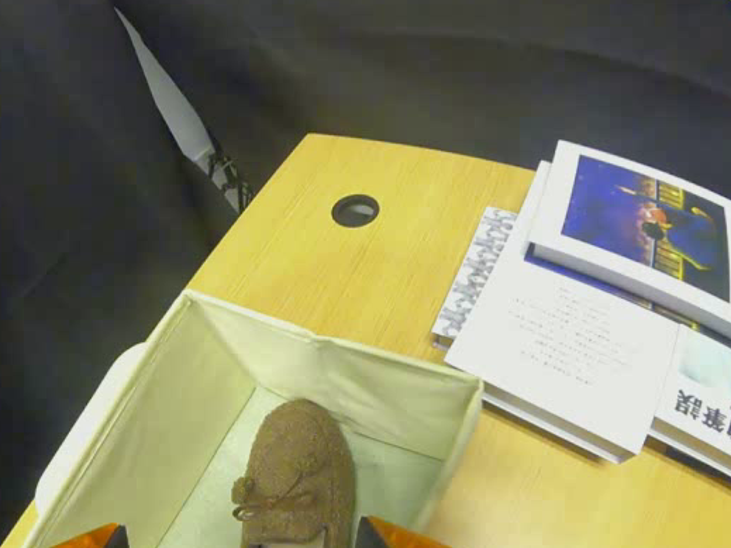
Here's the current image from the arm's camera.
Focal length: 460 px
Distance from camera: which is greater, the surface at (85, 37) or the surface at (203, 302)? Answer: The surface at (85, 37).
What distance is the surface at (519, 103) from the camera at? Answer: About 20.3 inches.
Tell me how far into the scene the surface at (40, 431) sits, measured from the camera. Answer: About 26.7 inches.
